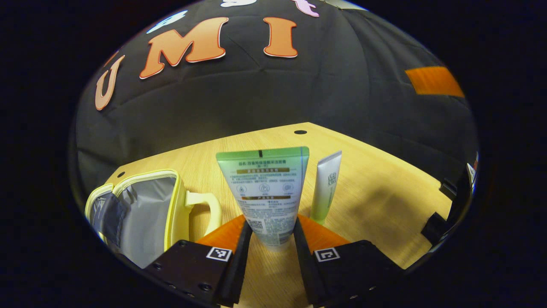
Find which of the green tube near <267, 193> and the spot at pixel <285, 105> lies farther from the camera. spot at pixel <285, 105>
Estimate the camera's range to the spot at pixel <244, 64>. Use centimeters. 43.7
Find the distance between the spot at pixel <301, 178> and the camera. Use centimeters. 7.8
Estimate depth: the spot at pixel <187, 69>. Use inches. 13.5
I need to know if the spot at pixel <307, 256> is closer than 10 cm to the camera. Yes
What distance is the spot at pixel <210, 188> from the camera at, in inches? 10.9
